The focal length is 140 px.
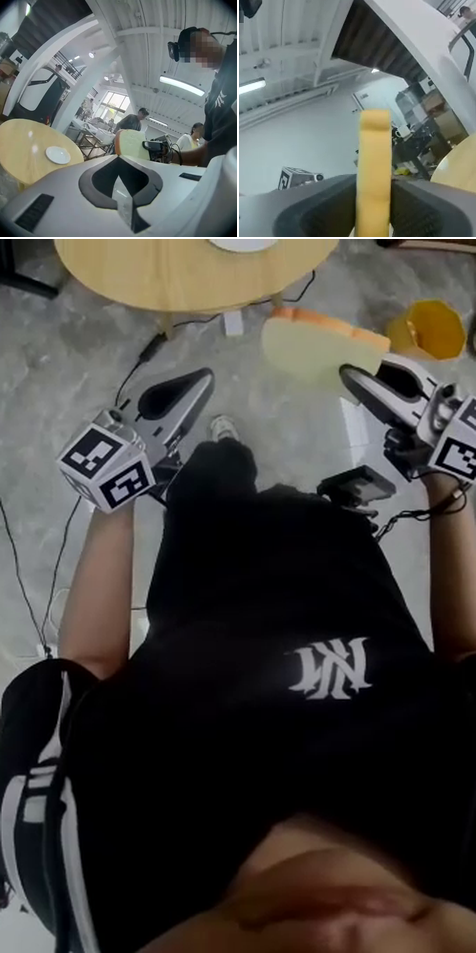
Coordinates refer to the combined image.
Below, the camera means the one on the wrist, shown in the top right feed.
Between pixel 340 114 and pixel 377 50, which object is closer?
pixel 377 50

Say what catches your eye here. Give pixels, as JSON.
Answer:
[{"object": "slice", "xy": [374, 148]}]

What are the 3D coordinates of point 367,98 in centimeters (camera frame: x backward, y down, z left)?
(-409.2, -55.6, -28.1)

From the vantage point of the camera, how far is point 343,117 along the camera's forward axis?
3616mm

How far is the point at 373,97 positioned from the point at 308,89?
1.837 metres

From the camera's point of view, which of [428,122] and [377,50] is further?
[377,50]

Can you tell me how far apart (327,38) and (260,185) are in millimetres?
2856

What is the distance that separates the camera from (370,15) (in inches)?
74.26

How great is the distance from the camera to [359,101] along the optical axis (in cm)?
396.4

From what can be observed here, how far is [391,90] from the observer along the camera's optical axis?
14.964 feet

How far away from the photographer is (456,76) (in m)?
1.318

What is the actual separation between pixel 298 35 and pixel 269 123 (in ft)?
6.439

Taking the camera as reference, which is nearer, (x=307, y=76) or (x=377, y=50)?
(x=377, y=50)

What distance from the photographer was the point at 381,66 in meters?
2.885

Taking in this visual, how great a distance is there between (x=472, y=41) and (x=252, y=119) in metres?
3.607

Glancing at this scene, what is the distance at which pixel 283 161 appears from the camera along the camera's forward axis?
276.6 centimetres

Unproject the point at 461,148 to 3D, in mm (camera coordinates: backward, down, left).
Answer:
(-583, 152, -483)

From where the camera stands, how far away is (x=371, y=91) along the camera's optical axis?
4245 millimetres
